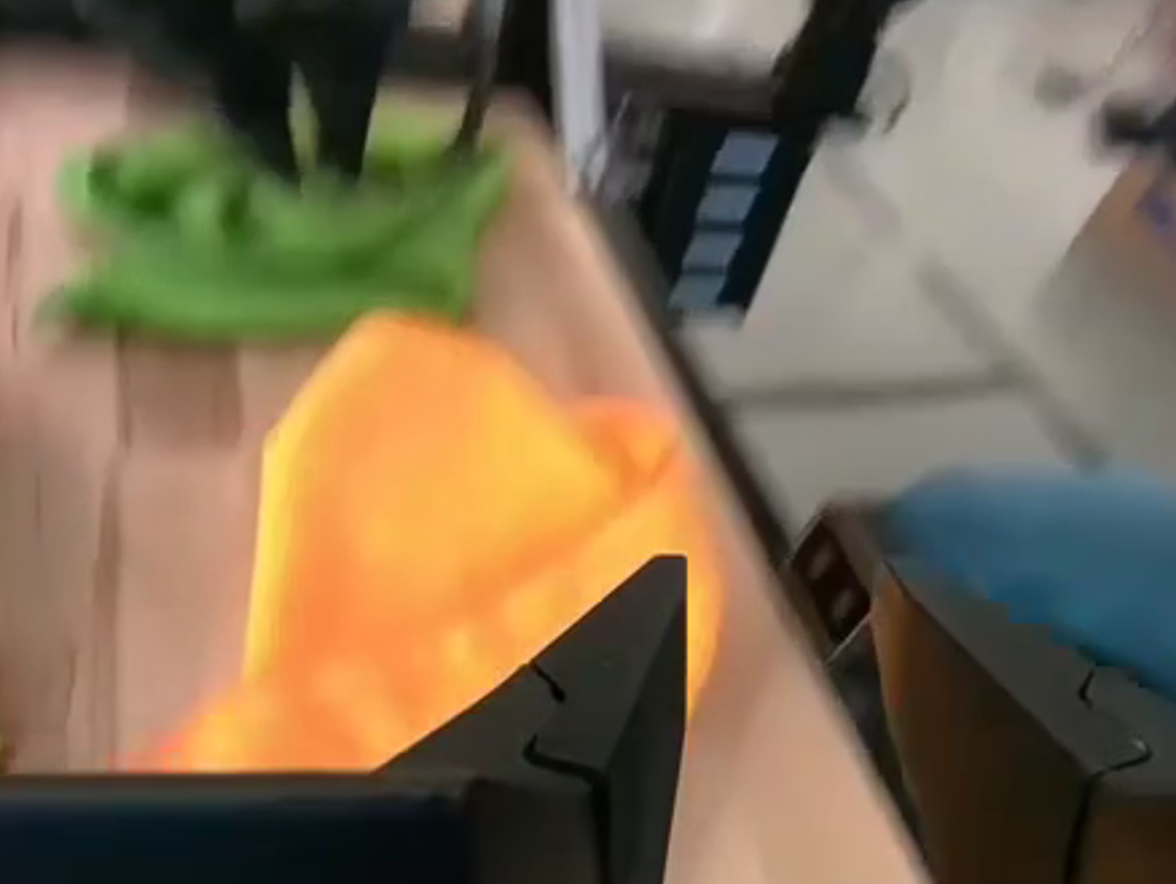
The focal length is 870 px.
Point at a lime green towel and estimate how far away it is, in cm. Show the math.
Position in the image: (253, 256)
Endpoints: (102, 240), (491, 220)
Size in the image = √((491 - 102)² + (240 - 220)²) = 390 px
Actual size ≈ 16.7 cm
Distance from the camera = focal length × actual size / size in the image = 870 × 16.7 / 390 = 37.3 cm
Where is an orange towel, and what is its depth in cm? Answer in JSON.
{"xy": [473, 503], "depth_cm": 26.7}
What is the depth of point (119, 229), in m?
0.330
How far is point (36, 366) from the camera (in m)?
0.321
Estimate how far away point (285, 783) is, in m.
0.035
